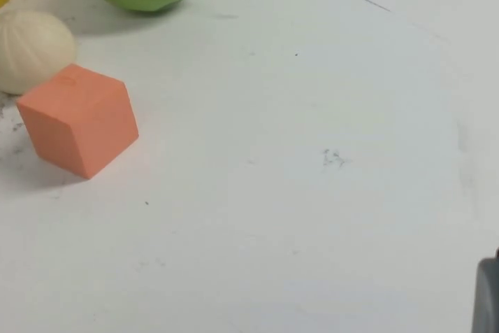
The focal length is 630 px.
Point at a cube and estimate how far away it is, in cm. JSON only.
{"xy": [74, 109], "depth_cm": 28.4}
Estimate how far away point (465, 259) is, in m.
0.258
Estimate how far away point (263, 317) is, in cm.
24.2
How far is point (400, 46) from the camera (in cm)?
37.0
